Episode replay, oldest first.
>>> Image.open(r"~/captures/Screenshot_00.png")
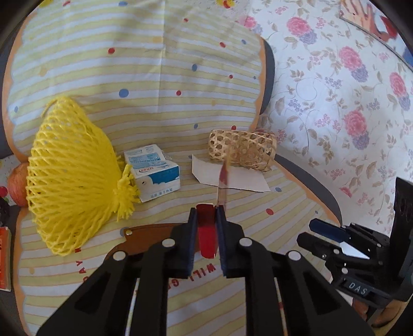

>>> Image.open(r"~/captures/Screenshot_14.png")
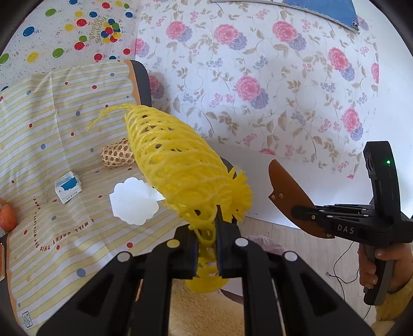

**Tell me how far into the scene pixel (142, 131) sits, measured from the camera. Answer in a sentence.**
Looking through the camera, pixel (142, 131) is about 10.7 centimeters away.

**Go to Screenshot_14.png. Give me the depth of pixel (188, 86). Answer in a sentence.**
The photo places pixel (188, 86) at a depth of 66.1 centimeters.

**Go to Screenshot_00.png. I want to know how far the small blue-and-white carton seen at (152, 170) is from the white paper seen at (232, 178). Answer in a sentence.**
Measured in 3D, the distance from the small blue-and-white carton seen at (152, 170) to the white paper seen at (232, 178) is 16.2 centimeters.

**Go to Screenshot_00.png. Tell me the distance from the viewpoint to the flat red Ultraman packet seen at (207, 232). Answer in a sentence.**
Along the camera's viewing axis, the flat red Ultraman packet seen at (207, 232) is 12.6 centimeters out.

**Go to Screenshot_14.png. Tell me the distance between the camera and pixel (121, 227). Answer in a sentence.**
From the lens, pixel (121, 227) is about 23.1 centimeters away.

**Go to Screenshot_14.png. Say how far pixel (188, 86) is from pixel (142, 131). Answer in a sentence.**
The real-world distance between pixel (188, 86) and pixel (142, 131) is approximately 67.3 centimeters.

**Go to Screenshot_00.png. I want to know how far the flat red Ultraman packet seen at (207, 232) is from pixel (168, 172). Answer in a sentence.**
The Euclidean distance from the flat red Ultraman packet seen at (207, 232) to pixel (168, 172) measures 11.3 centimeters.

